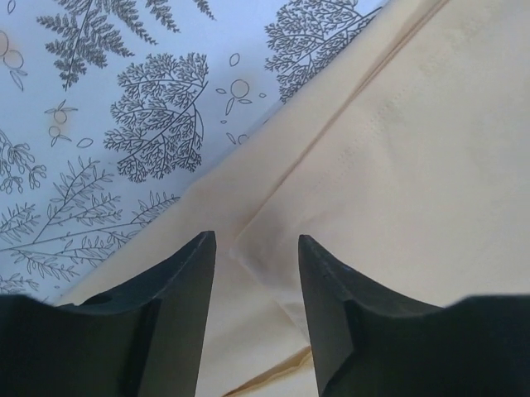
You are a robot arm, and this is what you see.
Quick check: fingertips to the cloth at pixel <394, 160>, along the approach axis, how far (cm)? The along-axis distance from the fingertips to the cloth at pixel <394, 160> works out to 4.0 cm.
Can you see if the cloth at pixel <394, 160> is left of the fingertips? No.
